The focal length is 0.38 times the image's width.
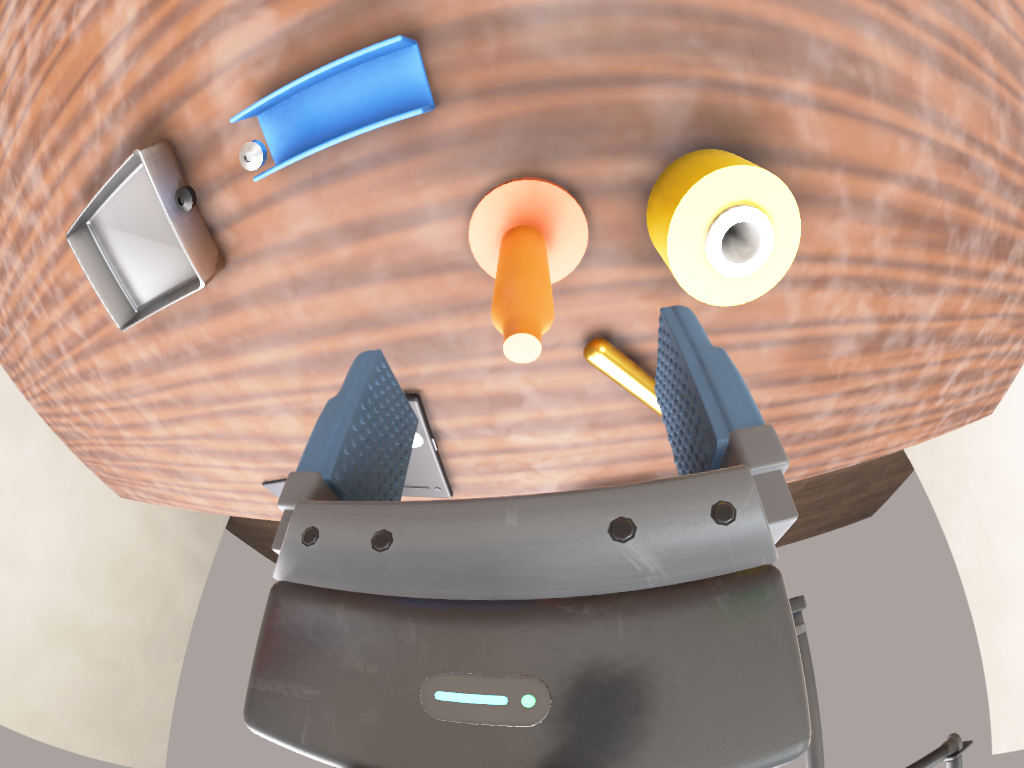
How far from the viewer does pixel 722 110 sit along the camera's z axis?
0.147m

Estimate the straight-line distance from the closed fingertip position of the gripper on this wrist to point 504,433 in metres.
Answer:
0.204

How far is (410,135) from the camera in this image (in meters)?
0.168

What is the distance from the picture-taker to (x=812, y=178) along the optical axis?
16.2cm

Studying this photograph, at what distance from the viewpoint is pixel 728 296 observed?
0.186 metres

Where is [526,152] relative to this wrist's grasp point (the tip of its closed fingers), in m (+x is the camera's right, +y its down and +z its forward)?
(0.003, -0.114, 0.043)

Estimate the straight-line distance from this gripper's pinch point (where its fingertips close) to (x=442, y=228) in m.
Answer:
0.120

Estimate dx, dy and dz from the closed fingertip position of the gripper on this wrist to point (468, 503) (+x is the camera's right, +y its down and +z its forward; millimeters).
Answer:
(-12, 27, -63)

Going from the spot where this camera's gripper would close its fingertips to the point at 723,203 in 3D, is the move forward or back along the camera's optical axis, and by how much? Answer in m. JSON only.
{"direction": "forward", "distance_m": 0.019}

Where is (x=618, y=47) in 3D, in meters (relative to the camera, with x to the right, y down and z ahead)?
(0.051, -0.162, 0.132)

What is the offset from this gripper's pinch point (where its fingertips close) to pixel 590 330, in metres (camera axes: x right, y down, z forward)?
(0.048, -0.031, 0.122)

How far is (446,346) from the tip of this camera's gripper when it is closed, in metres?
0.145

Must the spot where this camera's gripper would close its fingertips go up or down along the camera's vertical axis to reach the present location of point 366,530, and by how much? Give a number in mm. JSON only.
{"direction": "down", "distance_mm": 33}

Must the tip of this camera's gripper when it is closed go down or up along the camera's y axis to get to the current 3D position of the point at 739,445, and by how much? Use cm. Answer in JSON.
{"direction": "down", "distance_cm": 1.7}

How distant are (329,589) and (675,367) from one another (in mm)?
99

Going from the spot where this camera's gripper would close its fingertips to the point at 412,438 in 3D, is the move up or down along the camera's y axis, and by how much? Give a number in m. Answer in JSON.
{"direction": "down", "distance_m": 0.025}

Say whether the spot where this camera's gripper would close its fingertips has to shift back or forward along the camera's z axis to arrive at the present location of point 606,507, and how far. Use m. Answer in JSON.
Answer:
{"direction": "back", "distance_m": 0.069}

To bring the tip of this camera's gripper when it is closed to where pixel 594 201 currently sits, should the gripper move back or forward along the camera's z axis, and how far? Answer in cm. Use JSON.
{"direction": "forward", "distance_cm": 6.1}

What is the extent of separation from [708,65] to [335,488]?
0.241 metres

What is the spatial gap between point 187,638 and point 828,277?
255.2 centimetres
